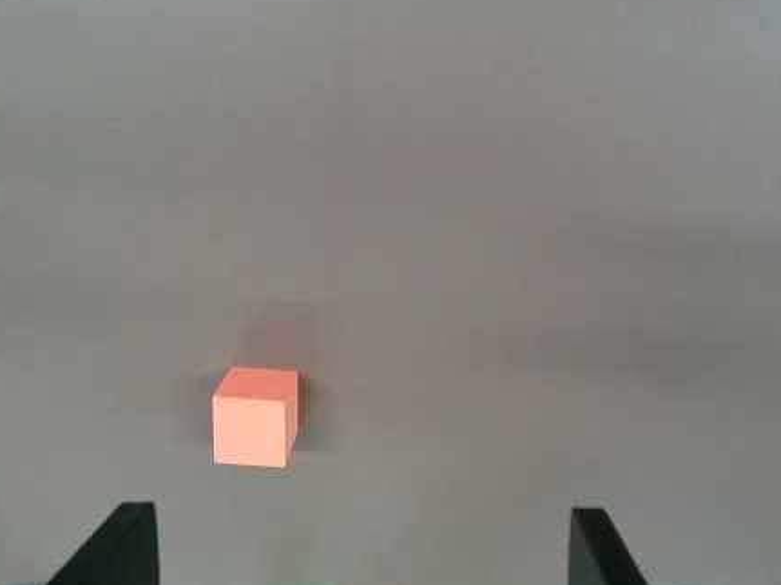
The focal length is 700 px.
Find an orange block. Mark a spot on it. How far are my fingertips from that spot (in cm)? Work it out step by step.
Where the fingertips would meet: at (369, 520), depth ~ 16.4 cm
Orange block: at (254, 417), depth ~ 58.2 cm
Ahead = object depth - fingertip depth = 58.2 - 16.4 = 41.8 cm
Right of the fingertips ~ -12.3 cm
Down from the fingertips ~ 6.7 cm
Straight-line distance = sqrt(ahead**2 + right**2 + down**2) = sqrt(41.8**2 + (-12.3)**2 + 6.7**2) = 44.1 cm
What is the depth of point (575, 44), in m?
0.54
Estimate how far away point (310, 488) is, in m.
0.67
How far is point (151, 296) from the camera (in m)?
0.61
